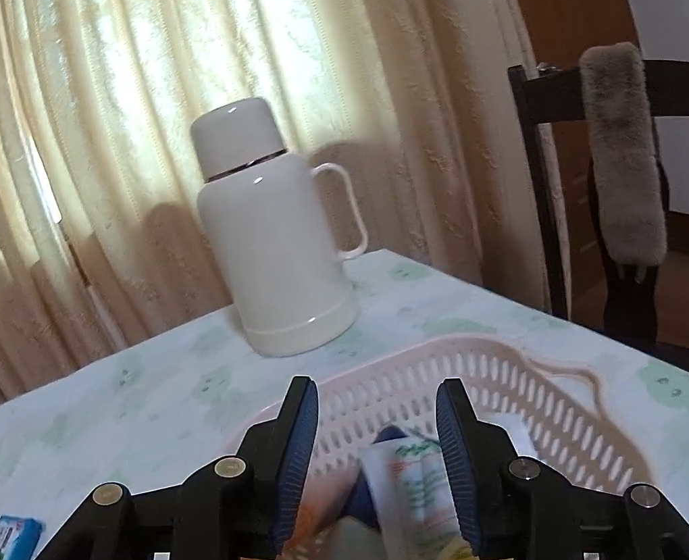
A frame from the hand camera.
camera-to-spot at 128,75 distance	74.8 cm.
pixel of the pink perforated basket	569,417
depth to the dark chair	63.6 cm.
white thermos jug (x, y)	278,228
